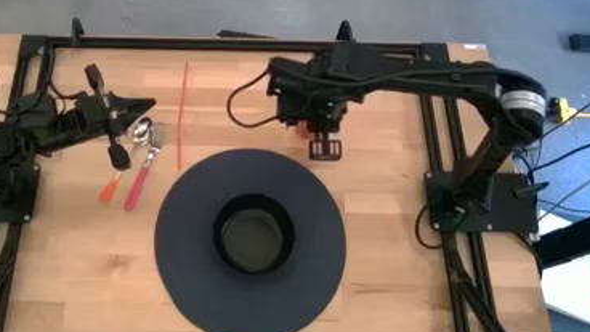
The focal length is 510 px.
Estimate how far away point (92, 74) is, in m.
0.861
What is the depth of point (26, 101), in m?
0.782
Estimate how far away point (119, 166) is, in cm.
84.3
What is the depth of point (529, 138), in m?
0.690
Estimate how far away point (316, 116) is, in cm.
88.7
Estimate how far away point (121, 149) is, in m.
0.844
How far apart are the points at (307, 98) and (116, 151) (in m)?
0.334
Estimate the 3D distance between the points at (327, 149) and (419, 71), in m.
0.229
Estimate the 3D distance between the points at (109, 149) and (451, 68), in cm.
53.4
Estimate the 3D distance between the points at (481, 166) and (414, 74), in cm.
25.5
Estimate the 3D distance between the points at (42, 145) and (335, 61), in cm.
49.0
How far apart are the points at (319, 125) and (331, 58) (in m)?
0.190
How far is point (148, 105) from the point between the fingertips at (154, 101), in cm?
1.5
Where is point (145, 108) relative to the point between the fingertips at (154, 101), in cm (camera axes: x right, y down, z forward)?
-1.5, 1.2, -1.2
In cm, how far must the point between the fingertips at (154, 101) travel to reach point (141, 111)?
3.0
